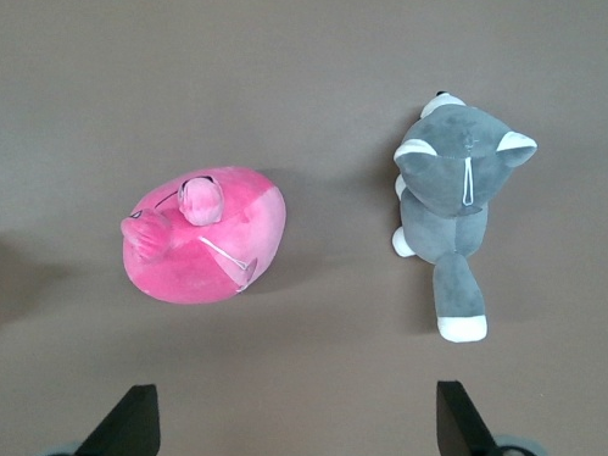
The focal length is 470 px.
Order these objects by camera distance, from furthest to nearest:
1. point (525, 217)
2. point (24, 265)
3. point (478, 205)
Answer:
point (24, 265) > point (525, 217) > point (478, 205)

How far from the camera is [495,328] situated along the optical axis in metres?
0.61

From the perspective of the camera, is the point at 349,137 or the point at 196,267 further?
the point at 349,137

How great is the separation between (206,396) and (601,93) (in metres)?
0.65

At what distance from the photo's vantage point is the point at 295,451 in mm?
646

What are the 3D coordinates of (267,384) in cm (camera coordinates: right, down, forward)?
(-4.8, 21.0, 63.8)

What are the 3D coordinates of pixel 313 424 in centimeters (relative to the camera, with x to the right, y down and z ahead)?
(1.4, 26.6, 64.0)

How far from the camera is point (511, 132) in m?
0.45

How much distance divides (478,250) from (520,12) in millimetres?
307

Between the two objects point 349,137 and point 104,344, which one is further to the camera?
point 104,344

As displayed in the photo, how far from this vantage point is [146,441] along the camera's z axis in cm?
14.8

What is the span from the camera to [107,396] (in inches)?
25.59

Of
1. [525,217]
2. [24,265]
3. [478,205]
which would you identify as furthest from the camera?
[24,265]

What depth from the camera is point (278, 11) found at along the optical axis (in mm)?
588

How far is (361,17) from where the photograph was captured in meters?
0.58

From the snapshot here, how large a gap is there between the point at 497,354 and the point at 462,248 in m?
0.19

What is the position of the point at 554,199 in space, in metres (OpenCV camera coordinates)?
(0.327, -0.037, 0.593)

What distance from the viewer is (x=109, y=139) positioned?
61.5 cm

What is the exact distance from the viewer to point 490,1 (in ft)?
1.88

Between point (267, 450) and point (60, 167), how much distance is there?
464 millimetres

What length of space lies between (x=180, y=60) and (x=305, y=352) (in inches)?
16.18

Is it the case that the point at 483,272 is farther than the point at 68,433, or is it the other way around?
the point at 68,433

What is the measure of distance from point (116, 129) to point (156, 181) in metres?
0.08
